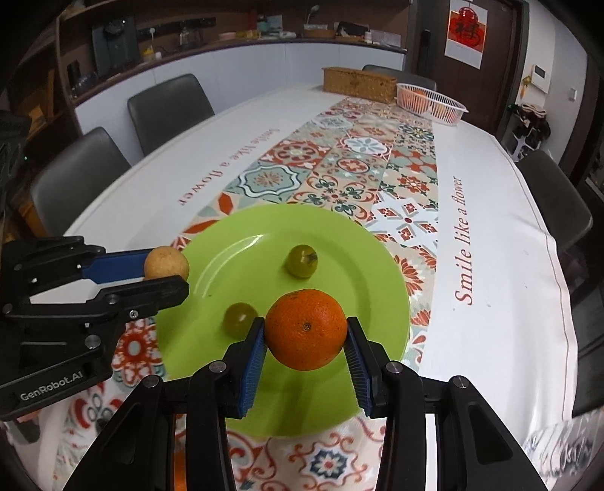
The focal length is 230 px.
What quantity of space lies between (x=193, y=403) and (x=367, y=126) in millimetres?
567

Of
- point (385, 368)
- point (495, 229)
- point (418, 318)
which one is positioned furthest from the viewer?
point (495, 229)

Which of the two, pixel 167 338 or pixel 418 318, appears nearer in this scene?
pixel 167 338

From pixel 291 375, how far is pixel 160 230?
239 millimetres

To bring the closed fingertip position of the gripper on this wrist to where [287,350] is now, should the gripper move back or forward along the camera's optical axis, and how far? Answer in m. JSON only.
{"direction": "back", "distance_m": 0.031}

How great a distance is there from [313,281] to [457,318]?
0.487 feet

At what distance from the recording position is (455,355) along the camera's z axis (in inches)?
6.58

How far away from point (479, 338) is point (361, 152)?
1.127 ft

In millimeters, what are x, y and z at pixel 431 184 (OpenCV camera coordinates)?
(202, -121, 322)

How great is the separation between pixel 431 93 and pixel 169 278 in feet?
3.28

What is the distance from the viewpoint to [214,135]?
0.43 meters

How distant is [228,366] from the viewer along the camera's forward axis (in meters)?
0.07

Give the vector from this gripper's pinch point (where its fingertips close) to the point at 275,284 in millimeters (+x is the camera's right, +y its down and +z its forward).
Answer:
(-28, -14, 78)

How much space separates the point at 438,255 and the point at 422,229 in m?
0.04

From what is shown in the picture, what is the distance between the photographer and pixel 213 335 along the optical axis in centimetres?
17.6

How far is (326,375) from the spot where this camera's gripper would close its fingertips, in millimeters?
56

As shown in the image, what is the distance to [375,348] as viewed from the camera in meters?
0.09

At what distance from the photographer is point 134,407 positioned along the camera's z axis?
0.05 metres

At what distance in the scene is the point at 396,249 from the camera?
9.44 inches

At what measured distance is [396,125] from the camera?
0.48 meters

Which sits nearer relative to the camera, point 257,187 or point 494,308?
point 494,308

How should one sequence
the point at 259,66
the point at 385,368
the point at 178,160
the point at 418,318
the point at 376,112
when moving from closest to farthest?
the point at 385,368 → the point at 418,318 → the point at 178,160 → the point at 376,112 → the point at 259,66

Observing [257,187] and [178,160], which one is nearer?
[257,187]

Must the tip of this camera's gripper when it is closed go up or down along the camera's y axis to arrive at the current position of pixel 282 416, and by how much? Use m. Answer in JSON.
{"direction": "down", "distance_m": 0.069}

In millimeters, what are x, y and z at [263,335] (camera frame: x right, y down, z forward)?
(-21, 37, 108)

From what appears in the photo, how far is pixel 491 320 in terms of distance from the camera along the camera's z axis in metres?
0.18

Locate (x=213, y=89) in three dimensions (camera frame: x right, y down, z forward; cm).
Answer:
(-49.0, -90.1, 91.5)
